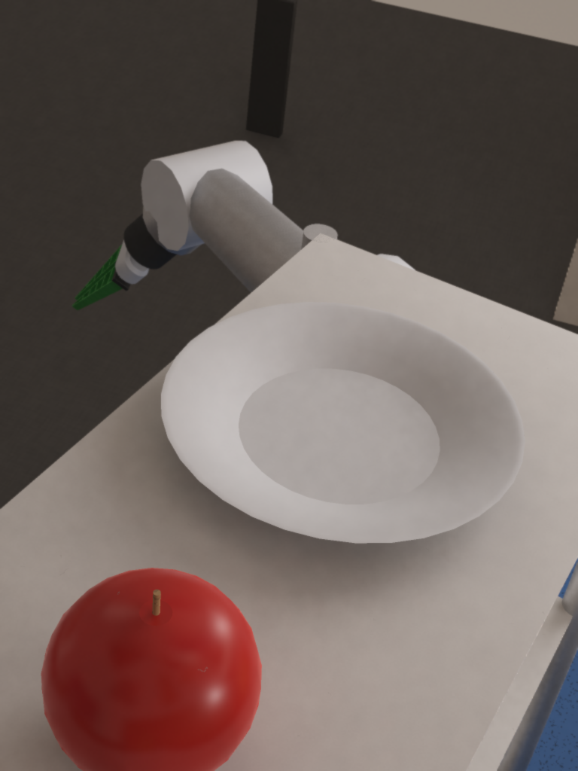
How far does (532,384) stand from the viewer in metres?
0.610

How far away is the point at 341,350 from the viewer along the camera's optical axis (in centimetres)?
60.0

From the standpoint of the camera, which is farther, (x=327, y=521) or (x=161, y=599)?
(x=327, y=521)

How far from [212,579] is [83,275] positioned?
2761 millimetres

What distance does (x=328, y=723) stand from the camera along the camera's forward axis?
0.432 meters

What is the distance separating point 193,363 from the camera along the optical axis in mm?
565

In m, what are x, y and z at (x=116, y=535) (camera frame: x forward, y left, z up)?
(0.494, 0.075, -0.065)

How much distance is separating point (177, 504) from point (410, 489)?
0.108 m

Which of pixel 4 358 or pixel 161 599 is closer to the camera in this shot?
pixel 161 599

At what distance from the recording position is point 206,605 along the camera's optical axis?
0.384 m

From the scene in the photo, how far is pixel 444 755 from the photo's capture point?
42.7cm

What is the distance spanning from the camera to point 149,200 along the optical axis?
132.1cm

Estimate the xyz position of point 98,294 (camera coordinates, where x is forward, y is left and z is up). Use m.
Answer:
(1.426, 0.238, 0.115)

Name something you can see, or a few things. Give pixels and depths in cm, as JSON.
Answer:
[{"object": "plate", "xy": [342, 422], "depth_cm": 56.2}]

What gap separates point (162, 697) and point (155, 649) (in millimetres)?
15

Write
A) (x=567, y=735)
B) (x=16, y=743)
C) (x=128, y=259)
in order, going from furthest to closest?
1. (x=128, y=259)
2. (x=567, y=735)
3. (x=16, y=743)

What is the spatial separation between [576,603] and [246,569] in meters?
0.334

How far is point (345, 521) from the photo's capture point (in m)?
0.498
